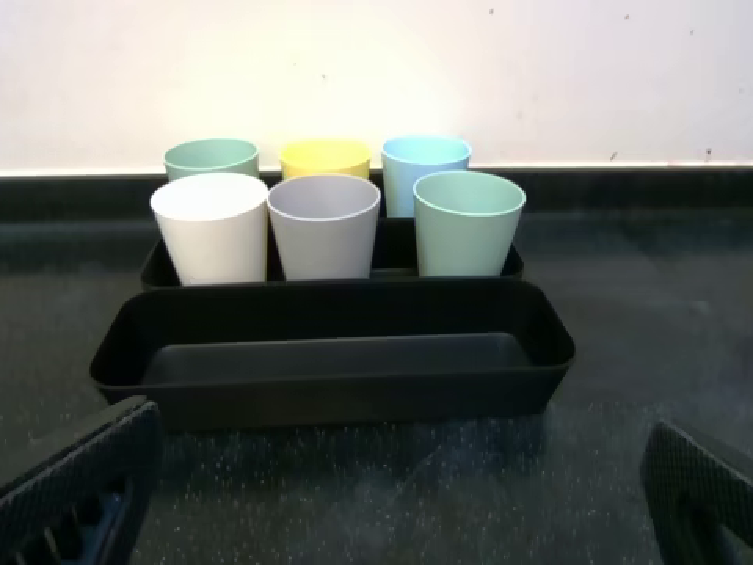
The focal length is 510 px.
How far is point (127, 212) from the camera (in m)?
0.476
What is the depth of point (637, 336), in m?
0.354
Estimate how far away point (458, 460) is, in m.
0.266
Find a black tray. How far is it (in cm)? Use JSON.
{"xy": [284, 353], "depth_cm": 33.1}
